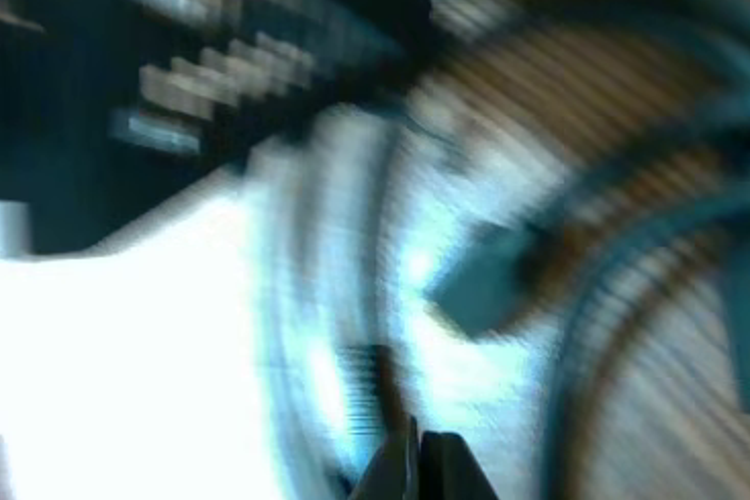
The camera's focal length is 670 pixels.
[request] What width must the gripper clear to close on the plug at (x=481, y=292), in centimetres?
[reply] 1.6 cm.
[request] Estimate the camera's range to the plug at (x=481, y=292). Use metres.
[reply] 0.130 m.
